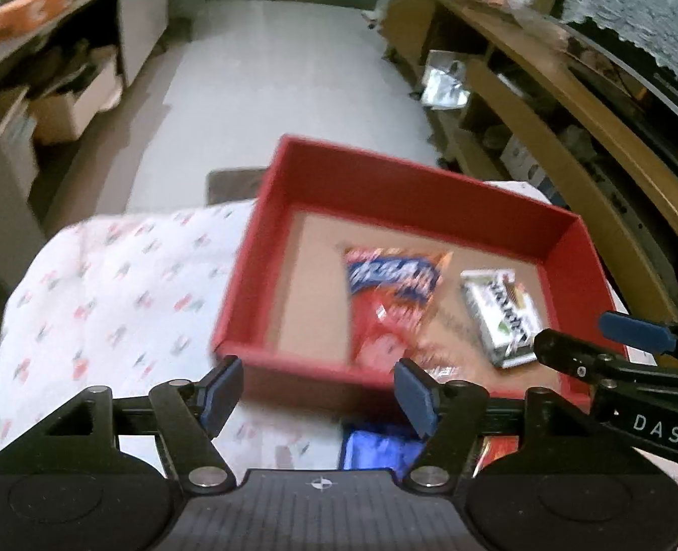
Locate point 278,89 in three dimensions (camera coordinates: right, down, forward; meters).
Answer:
(-0.182, -0.582, 1.058)

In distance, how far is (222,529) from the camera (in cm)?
4.3

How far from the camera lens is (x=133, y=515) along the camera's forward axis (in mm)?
42

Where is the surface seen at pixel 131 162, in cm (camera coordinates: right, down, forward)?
(-47.2, -26.1, 73.8)

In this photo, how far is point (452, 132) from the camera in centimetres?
80.7

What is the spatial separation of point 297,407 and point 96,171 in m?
0.773

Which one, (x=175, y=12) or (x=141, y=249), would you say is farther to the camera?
(x=175, y=12)

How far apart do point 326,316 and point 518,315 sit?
0.512ft

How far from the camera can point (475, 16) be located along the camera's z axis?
68.9cm

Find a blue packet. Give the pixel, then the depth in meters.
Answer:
(372, 448), 0.205 meters

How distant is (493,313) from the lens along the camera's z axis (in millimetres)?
277

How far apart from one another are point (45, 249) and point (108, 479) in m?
0.265

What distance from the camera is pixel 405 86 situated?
48.60 inches

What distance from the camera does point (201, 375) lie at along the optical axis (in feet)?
0.736

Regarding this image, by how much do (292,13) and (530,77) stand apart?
165.0cm

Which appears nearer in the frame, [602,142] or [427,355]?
[427,355]

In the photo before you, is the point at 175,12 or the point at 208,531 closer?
the point at 208,531

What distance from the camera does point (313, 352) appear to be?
0.816 feet
